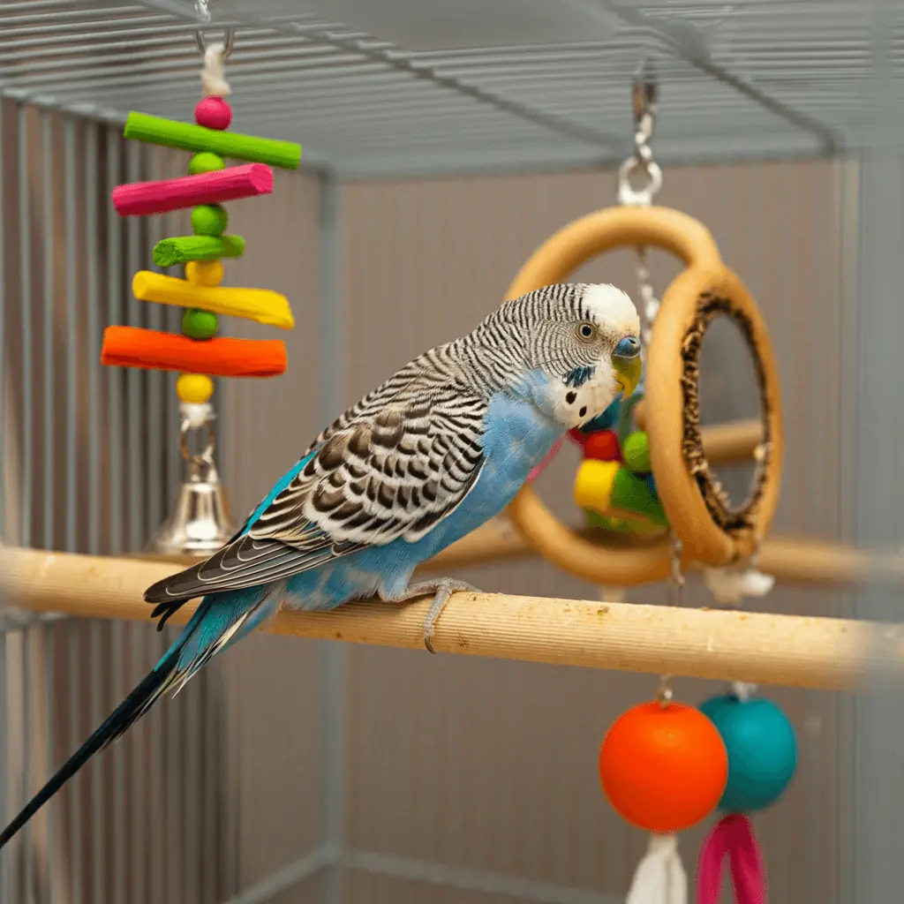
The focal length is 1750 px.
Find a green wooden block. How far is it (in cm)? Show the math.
Location: (212, 141)
Edges: (126, 124), (300, 157)
Span in pixels = sqrt((300 - 126)^2 + (157 - 124)^2) = 177 px
Physical span ≈ 4.3 cm
Distance = focal length * physical span / span in pixels = 1750 * 4.3 / 177 = 42.5 cm
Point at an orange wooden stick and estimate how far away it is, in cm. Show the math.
Location: (192, 353)
Edges: (104, 346), (285, 361)
Span in pixels = sqrt((285 - 104)^2 + (361 - 346)^2) = 182 px
Physical span ≈ 4.6 cm
Distance = focal length * physical span / span in pixels = 1750 * 4.6 / 182 = 44.2 cm
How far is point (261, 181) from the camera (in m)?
0.411
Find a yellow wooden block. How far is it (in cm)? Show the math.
Location: (215, 299)
Edges: (132, 283), (291, 313)
Span in pixels = sqrt((291 - 132)^2 + (313 - 283)^2) = 162 px
Physical span ≈ 4.1 cm
Distance = focal length * physical span / span in pixels = 1750 * 4.1 / 162 = 44.3 cm
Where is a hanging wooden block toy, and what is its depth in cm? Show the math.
Location: (201, 285)
Edges: (194, 553), (209, 46)
Span in pixels = sqrt((209 - 194)^2 + (553 - 46)^2) = 507 px
Physical span ≈ 12.5 cm
Distance = focal length * physical span / span in pixels = 1750 * 12.5 / 507 = 43.1 cm
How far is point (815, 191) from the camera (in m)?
0.620
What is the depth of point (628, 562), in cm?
47.0
